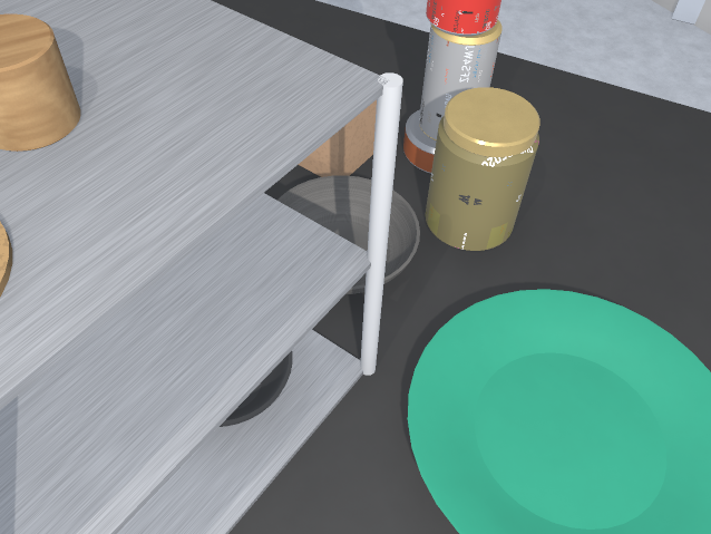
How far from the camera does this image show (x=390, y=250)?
0.630 meters

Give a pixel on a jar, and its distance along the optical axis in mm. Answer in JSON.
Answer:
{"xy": [480, 167], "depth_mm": 557}

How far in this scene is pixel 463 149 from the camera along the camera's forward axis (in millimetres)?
559

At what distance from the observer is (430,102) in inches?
26.04

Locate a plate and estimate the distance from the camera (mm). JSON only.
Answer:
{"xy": [563, 420], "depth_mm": 525}

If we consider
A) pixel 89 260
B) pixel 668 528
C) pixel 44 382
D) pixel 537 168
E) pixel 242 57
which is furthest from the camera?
pixel 537 168

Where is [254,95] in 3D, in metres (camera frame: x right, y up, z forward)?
(-0.050, 0.085, 0.328)

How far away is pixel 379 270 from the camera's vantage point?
1.466 feet

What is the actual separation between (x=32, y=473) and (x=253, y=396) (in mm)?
201

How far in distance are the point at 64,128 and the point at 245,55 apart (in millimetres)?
102

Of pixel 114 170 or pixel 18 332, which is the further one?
pixel 114 170

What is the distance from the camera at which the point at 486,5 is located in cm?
57.5

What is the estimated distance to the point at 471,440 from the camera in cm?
51.1

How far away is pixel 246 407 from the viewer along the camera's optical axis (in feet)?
1.698

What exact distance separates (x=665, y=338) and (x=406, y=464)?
246 mm

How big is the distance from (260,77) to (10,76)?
0.380 ft

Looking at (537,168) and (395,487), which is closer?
(395,487)

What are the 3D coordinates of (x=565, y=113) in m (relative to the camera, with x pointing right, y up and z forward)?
(0.249, 0.182, 0.787)

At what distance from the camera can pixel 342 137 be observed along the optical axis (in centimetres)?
65.3
